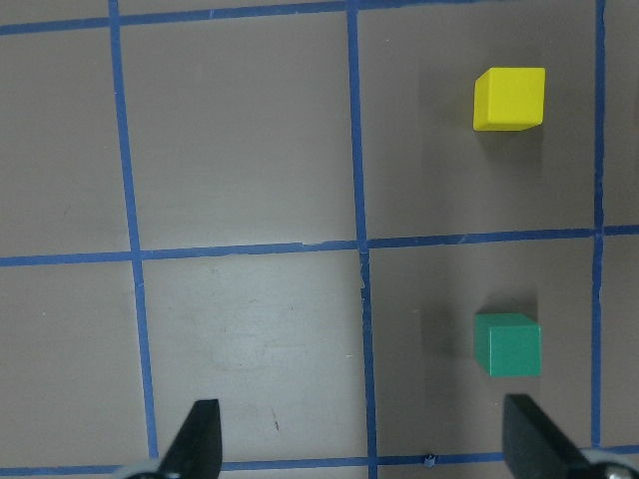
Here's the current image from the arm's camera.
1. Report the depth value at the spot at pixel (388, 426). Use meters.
I'd estimate 0.500 m.
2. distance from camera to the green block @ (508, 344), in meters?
Close to 0.437 m.
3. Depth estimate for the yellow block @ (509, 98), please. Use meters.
Somewhere near 0.417 m.
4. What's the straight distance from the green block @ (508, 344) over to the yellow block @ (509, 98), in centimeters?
It comes to 22.8 cm.
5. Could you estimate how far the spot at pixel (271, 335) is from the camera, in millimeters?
Close to 494 mm.
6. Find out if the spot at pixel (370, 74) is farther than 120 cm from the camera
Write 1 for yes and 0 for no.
0
